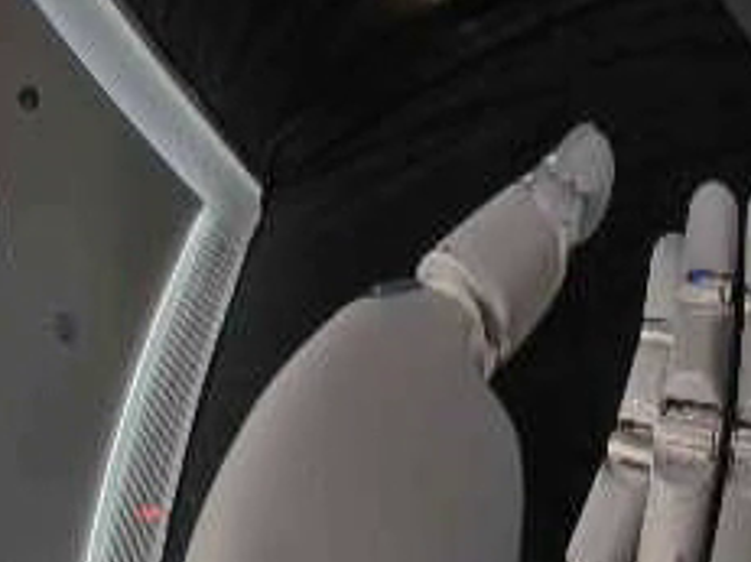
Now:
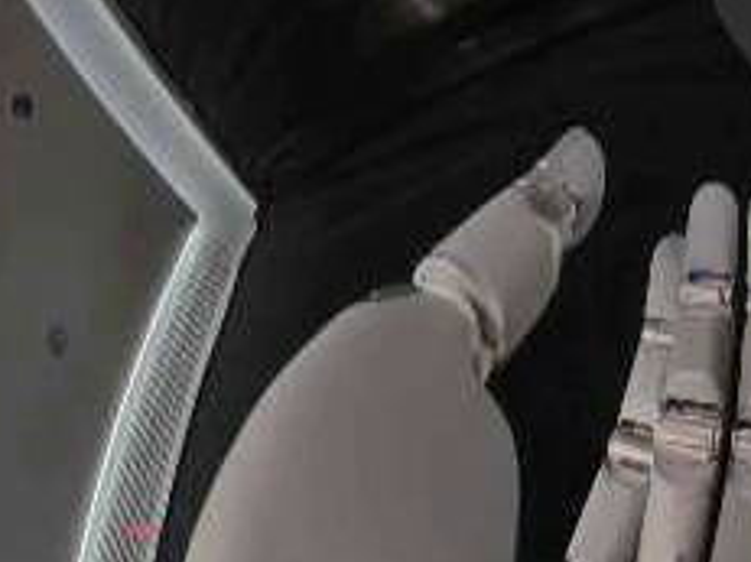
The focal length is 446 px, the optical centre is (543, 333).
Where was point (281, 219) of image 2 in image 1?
[284, 204]
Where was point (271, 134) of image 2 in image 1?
[275, 121]
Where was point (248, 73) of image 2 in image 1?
[251, 60]
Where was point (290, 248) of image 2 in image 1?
[295, 232]
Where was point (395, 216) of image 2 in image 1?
[398, 197]
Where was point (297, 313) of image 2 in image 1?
[302, 296]
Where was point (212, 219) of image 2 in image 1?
[218, 205]
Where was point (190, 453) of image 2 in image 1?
[197, 437]
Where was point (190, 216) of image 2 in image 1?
[195, 203]
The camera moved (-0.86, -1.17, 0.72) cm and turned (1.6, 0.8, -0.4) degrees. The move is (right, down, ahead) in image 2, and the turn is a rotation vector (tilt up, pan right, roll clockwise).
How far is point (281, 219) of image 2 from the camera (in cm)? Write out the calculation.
Match in image 1: (284, 204)
Lens distortion: too large to triangulate
Depth by eye ≈ 132.6 cm
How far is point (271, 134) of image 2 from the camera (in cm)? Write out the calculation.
Match in image 1: (275, 121)
Lens distortion: too large to triangulate
Depth by eye ≈ 133.6 cm
